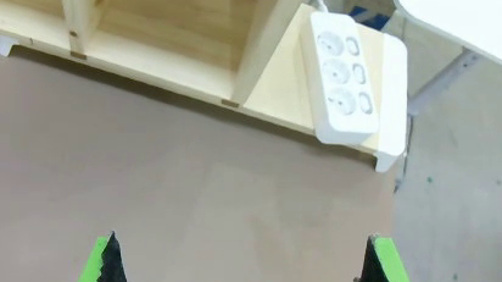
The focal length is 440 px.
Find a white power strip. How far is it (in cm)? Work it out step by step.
Location: (336, 70)
Endpoints: (308, 83), (367, 73)
Size in pixels = sqrt((367 - 308)^2 + (83 - 73)^2) = 60 px
Real size ≈ 7.9 cm
Depth = focal length * real size / size in pixels = 440 * 7.9 / 60 = 57.9 cm
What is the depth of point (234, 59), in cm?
53.7
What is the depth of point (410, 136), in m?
1.765
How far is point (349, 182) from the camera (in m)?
0.581
